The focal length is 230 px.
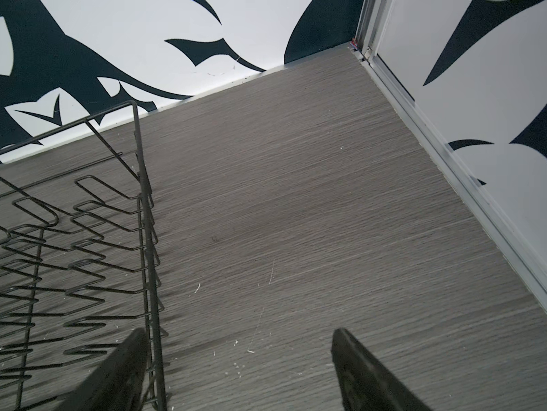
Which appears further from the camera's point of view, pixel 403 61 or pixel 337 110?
pixel 403 61

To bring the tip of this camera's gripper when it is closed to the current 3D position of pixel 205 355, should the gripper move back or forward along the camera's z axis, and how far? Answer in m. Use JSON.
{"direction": "forward", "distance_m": 0.149}

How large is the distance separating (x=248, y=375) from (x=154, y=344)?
130 mm

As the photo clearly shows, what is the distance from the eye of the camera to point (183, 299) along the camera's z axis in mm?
265

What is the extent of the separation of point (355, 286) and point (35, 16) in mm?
528

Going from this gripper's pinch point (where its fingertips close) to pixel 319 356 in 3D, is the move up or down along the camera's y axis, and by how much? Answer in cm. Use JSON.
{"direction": "down", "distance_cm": 9.2}

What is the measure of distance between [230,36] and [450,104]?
0.350 metres

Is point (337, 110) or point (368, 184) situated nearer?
point (368, 184)

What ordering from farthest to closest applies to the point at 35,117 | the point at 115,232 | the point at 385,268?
the point at 35,117
the point at 115,232
the point at 385,268

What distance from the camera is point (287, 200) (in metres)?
0.316

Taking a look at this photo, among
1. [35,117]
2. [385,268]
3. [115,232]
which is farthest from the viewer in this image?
[35,117]

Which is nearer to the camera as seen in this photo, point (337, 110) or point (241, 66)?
point (337, 110)

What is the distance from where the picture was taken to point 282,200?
317mm

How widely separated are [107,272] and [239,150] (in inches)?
9.73

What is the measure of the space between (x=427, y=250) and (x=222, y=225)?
0.241 metres

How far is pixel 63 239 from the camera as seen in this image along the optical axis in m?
0.302

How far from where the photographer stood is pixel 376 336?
0.249 metres

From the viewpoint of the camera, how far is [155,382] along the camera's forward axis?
71 mm

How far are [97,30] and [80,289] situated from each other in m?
0.349

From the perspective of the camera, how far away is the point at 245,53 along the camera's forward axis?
418 millimetres

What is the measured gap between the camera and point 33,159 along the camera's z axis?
0.370 metres

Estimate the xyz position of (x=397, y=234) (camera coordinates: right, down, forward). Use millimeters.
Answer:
(142, 32, 293)

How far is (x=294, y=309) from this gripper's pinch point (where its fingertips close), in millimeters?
180

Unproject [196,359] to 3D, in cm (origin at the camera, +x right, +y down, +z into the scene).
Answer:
(-8.5, 15.7, 24.0)

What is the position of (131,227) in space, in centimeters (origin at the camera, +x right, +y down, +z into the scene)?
(-20.6, 3.0, 30.7)

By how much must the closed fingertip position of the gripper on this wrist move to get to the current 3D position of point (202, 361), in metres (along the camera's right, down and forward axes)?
(-0.063, 0.107, 0.146)

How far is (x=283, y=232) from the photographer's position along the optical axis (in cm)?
29.7
